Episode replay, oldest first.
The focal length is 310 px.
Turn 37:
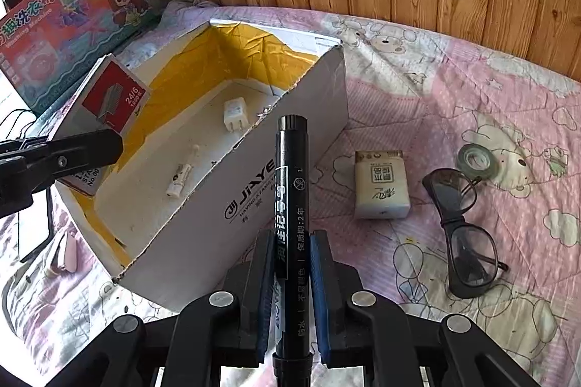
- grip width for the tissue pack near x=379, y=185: 5.4 centimeters
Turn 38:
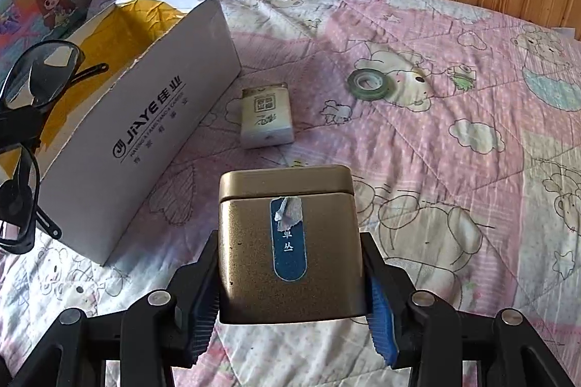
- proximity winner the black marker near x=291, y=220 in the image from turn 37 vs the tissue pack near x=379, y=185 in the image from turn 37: the black marker
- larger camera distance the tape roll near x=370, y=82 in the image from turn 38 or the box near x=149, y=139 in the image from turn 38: the tape roll
